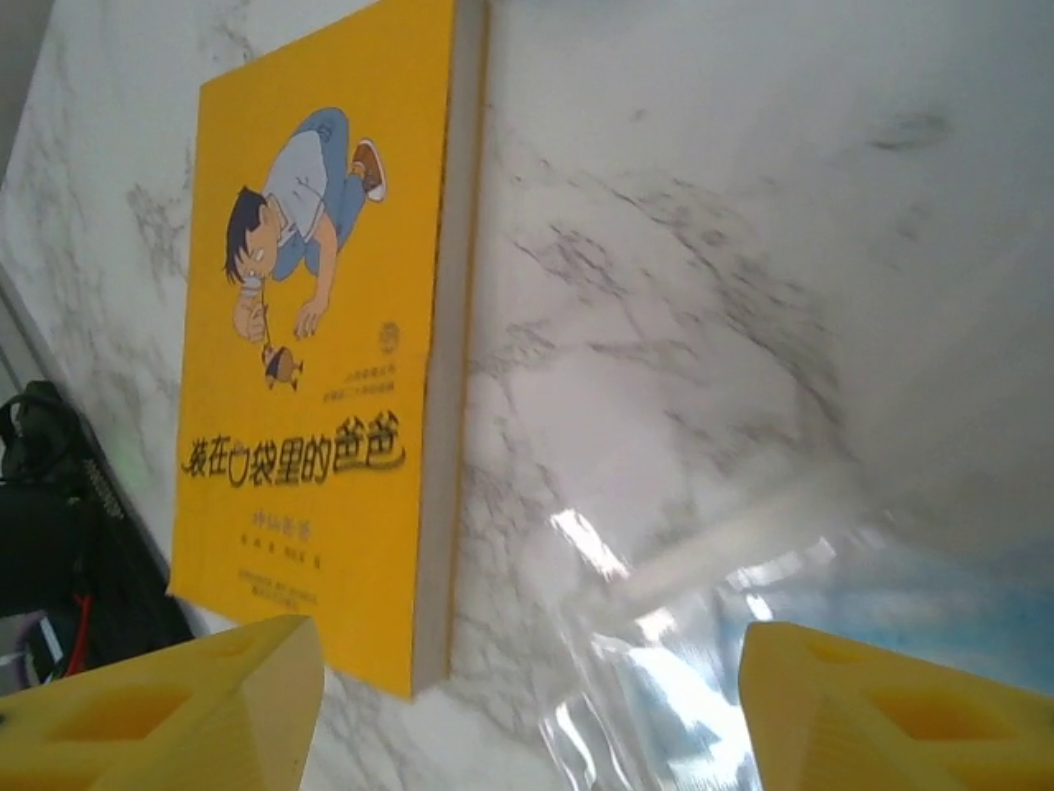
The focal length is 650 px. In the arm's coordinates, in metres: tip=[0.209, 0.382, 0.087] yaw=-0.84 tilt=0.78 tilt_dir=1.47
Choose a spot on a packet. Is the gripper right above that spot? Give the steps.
Packet: pixel (824, 610)
Spot straight below the gripper: (704, 574)
Error right in the image: about 0.026 m
Error up in the image: about -0.006 m
Image right, in the arm's axes = (cos(yaw), sin(yaw)) = (cos(-0.84), sin(-0.84)) = (0.667, -0.745)
Image up, in the arm's axes = (-sin(yaw), cos(yaw)) = (0.745, 0.667)
Move = error right * image right + error up * image up = 0.026 * (0.667, -0.745) + (-0.006) * (0.745, 0.667) = (0.013, -0.023) m
Goal = tip + move = (0.209, 0.382) + (0.013, -0.023) = (0.222, 0.359) m
Length of the move = sqrt(0.013^2 + (-0.023)^2) = 0.026 m
Lined up (within 0.02 m)? 0.026 >= 0.02, so no
